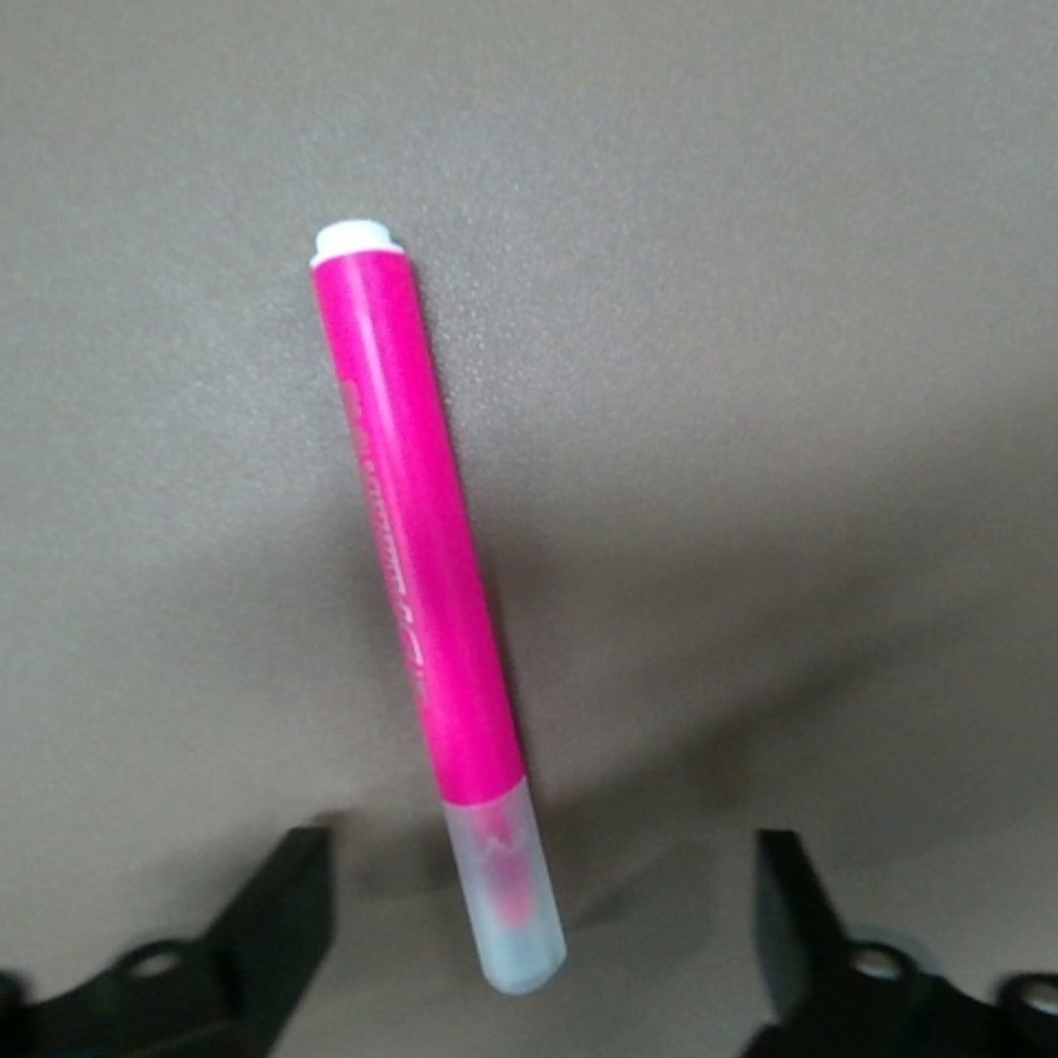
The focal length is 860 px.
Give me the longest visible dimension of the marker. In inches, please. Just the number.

5.2

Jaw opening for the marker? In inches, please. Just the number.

0.6

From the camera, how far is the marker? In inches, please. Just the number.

5.1

